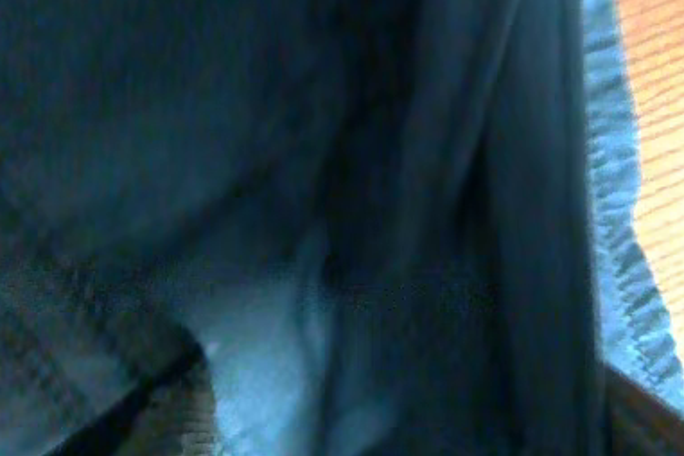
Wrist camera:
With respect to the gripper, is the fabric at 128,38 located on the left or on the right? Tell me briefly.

Easy: left.

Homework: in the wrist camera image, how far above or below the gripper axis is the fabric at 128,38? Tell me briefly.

Around 4.6 centimetres up, I think.

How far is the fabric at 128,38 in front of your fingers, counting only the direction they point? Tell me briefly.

The fabric at 128,38: 4.7 centimetres.

